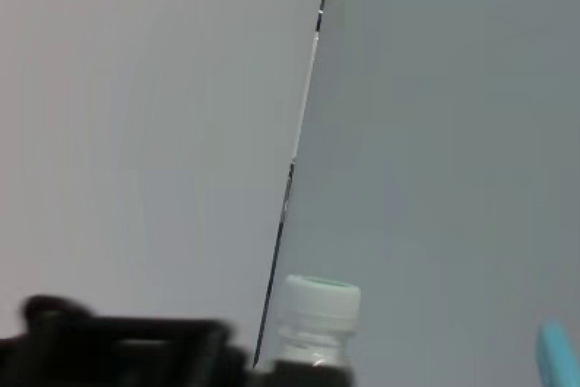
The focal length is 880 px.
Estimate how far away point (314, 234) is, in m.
0.827
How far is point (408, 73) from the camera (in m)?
0.762
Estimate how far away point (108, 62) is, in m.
0.757
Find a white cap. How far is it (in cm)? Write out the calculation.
Location: (314, 303)
Edges: (283, 298), (358, 309)
Size in pixels = √((358 − 283)² + (309 − 298)²) = 76 px
Actual size ≈ 3.0 cm
Depth = focal length × actual size ÷ size in pixels = 880 × 3.0 ÷ 76 = 34.7 cm
